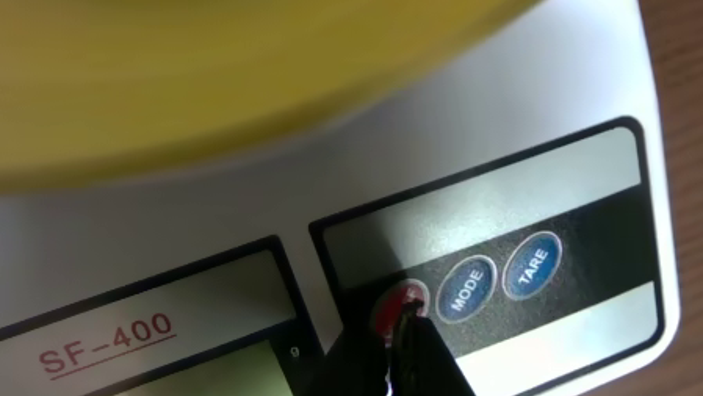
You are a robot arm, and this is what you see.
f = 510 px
**Question:** Give me the range from the camera to the MODE button at 465,288. I need it in centimeters.
**Answer:** 10.1 cm

**Question:** Give me the range from the camera to the surface at 484,316. I need it in centimeters.
**Answer:** 10.4 cm

**Question:** Give me the range from the camera to the scale at 545,91. I need it in centimeters.
**Answer:** 9.2 cm

**Question:** Give me the range from the camera to the surface at 354,276. I need it in centimeters.
**Answer:** 9.7 cm

**Question:** Give me the range from the camera to the surface at 202,270. I need it in centimeters.
**Answer:** 9.3 cm

**Question:** Give me the range from the camera to the surface at 11,376. I need it in centimeters.
**Answer:** 9.3 cm

**Question:** Camera-to-surface at 230,352 range, in centimeters?
**Answer:** 9.8 cm

**Question:** please estimate depth for the surface at 634,110
I need it in centimeters.
**Answer:** 9.5 cm

